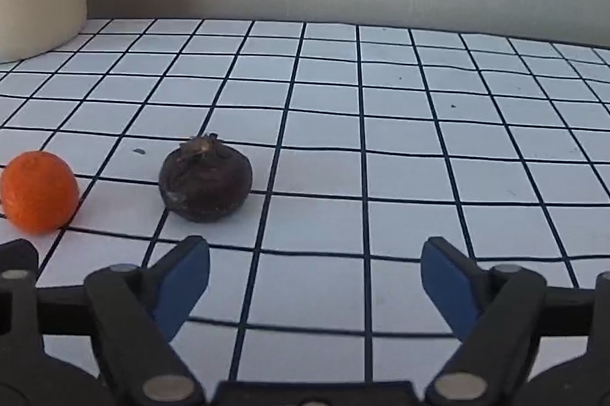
If the image is given a quarter turn counterclockwise, would the tangerine at (37, 190) end up above or below the mangosteen?
=> below
Which way should I push the tangerine at (37, 190) to get it closer to the mangosteen: right or left, from the camera's view?
=> right
